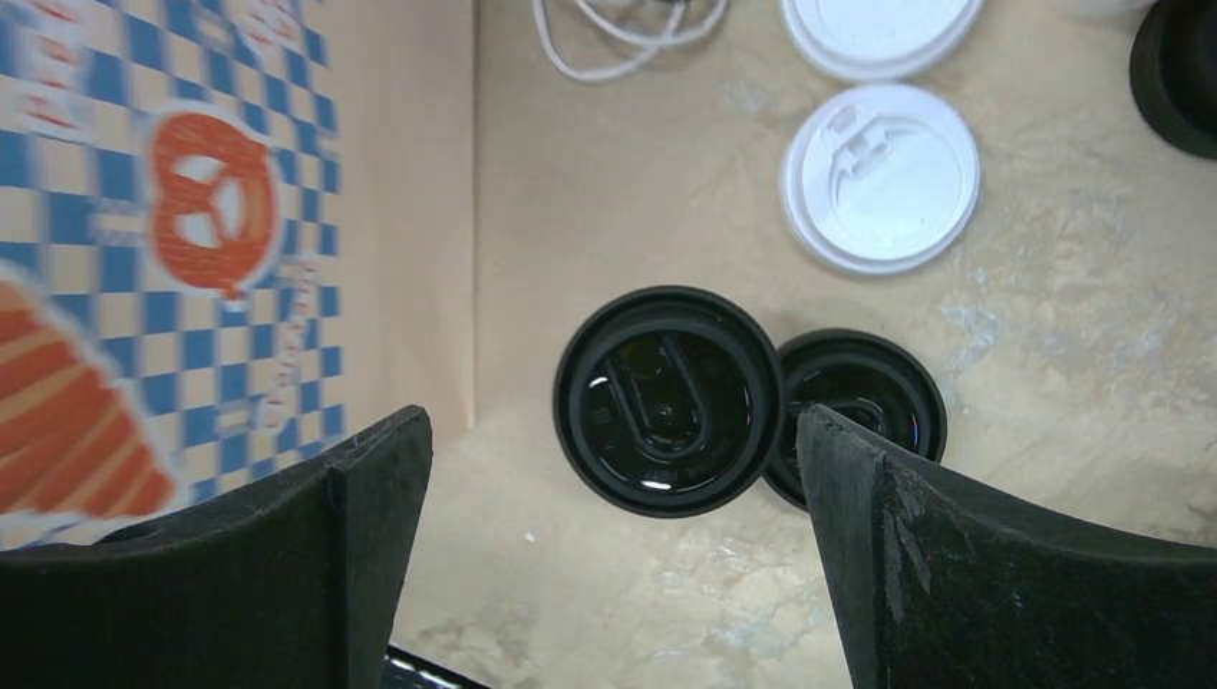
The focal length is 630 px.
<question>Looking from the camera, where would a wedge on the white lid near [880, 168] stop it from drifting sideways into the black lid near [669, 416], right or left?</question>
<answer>left</answer>
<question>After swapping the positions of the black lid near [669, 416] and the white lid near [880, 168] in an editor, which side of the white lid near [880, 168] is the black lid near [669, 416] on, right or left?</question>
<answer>right</answer>
